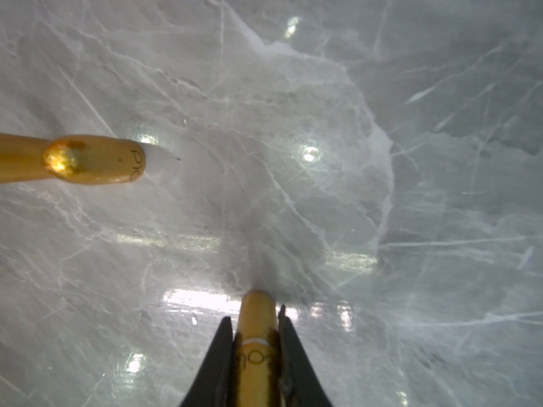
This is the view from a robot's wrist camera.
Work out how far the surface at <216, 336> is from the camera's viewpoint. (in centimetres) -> 8.0 cm
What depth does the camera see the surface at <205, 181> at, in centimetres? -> 10.8 cm
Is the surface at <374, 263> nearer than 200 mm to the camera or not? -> Yes
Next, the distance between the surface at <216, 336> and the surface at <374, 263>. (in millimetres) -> 79 mm
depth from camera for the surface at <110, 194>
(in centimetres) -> 10.9 cm
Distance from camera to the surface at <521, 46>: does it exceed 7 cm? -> Yes
